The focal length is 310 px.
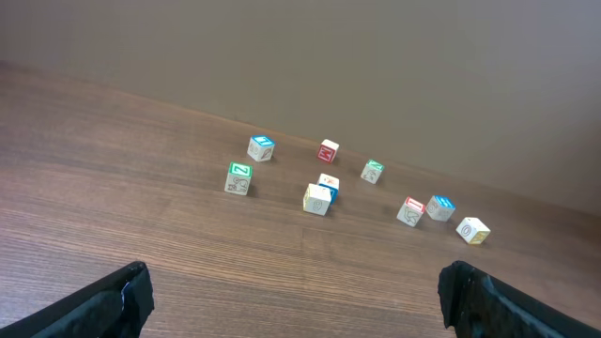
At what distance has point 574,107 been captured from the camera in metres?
0.617

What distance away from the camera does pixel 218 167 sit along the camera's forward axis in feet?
1.464

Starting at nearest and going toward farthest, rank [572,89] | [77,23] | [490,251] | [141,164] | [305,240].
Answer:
1. [305,240]
2. [141,164]
3. [490,251]
4. [77,23]
5. [572,89]

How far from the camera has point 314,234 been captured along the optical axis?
1.260 ft

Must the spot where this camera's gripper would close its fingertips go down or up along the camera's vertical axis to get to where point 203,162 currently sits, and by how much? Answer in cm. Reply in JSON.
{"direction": "up", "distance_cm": 4.4}

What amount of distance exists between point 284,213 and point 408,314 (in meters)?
0.184

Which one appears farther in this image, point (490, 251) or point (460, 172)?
point (460, 172)

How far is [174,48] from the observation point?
53.5cm

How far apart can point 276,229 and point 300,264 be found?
0.185 feet

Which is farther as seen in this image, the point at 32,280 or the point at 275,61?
the point at 275,61

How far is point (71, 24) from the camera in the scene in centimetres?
51.0

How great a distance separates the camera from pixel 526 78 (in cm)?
58.3

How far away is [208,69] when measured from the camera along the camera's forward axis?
554 millimetres

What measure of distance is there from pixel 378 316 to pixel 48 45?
2.195ft

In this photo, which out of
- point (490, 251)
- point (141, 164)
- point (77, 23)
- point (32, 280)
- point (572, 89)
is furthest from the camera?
point (572, 89)

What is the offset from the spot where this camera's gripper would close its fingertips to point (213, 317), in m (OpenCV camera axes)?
(-0.072, 0.090, 0.158)

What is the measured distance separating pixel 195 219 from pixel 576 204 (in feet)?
2.942

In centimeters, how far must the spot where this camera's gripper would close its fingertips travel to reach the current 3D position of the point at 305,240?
27.7

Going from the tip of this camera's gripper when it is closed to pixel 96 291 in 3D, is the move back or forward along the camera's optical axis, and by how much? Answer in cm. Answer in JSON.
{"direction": "back", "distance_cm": 2.3}

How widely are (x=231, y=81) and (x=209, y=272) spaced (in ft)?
1.264

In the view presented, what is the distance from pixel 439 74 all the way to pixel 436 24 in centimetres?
8.9

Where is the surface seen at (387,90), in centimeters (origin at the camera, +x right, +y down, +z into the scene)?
(16.5, -15.3, 58.6)

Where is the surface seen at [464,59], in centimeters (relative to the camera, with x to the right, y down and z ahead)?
(30.2, -20.5, 56.1)

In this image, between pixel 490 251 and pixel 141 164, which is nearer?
pixel 141 164

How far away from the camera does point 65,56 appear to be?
1.751ft

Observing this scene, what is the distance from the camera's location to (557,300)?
0.416 m

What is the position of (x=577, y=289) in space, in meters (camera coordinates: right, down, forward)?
(0.416, 0.180, 0.454)
